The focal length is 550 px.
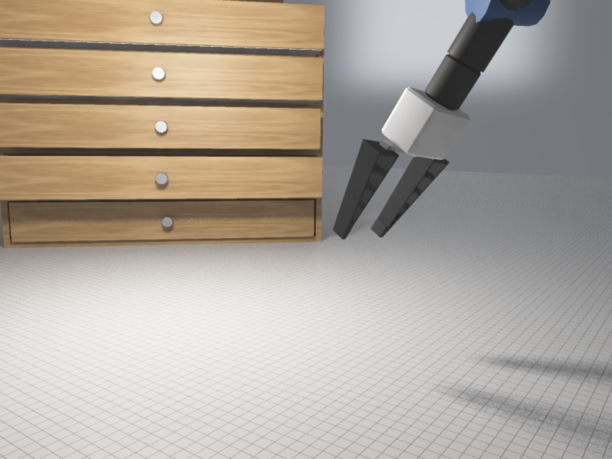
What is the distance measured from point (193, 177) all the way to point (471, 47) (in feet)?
2.697

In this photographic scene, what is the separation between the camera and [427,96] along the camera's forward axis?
56.4cm

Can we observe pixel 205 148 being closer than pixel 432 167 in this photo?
No

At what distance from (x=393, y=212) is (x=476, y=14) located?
23.5 cm

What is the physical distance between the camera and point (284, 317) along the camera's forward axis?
32.63 inches

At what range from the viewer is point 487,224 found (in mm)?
1747

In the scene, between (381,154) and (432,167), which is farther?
(432,167)

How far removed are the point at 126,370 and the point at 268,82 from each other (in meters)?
0.791

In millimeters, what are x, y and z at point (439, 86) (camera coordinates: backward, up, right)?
(-554, 143, 133)

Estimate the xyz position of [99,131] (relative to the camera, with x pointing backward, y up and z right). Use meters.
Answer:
(-1.223, 0.215, -0.457)

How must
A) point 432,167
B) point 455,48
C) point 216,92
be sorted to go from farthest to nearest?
point 216,92, point 432,167, point 455,48

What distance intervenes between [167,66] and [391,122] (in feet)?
2.555

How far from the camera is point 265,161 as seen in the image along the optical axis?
1.260m

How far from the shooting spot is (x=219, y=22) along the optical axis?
3.925 ft

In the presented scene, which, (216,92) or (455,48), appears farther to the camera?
(216,92)

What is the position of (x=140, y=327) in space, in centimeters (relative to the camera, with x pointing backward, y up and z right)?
(-77.7, -13.8, -23.2)

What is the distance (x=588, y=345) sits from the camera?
726 millimetres

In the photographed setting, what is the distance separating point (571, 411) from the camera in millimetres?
548

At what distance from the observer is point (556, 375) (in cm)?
63.3

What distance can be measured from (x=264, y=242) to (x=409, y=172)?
805 mm

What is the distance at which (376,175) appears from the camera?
0.587 metres

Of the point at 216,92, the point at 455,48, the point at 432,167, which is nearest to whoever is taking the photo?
the point at 455,48

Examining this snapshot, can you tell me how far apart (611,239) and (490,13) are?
3.968 ft
